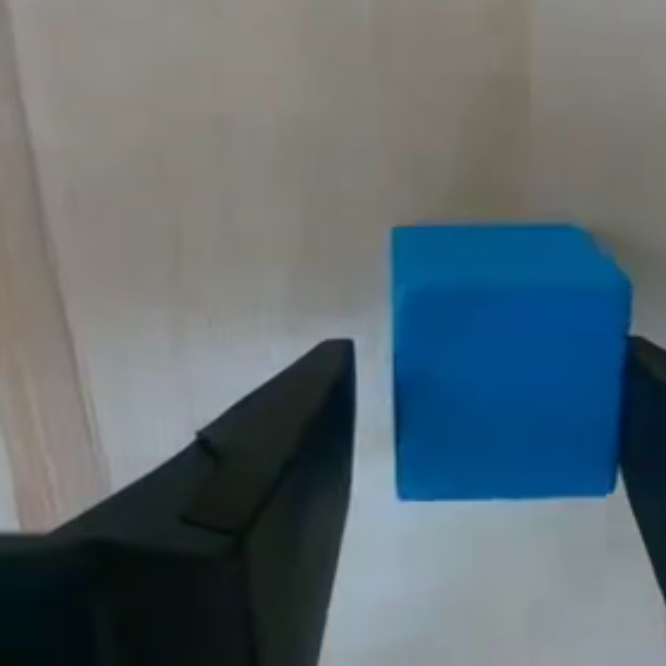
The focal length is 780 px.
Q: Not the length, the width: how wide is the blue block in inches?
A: 1.1 inches
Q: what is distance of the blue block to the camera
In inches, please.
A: 3.7 inches
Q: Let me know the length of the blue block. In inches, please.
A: 1.6 inches
